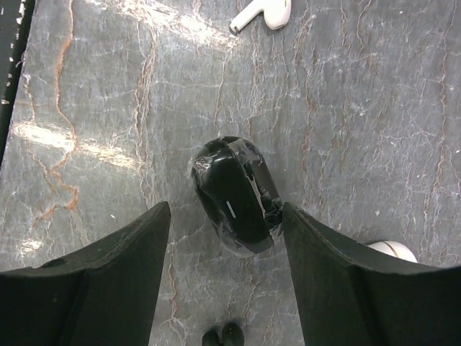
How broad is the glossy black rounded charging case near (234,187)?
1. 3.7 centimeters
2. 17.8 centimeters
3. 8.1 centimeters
1
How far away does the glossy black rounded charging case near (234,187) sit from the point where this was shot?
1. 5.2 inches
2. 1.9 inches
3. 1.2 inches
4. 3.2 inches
1
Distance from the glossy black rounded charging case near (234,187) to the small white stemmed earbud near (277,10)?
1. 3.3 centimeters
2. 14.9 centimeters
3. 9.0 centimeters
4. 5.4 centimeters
3
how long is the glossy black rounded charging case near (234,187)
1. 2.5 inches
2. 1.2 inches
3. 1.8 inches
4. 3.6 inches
1
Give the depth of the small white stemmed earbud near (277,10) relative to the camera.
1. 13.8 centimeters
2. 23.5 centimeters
1
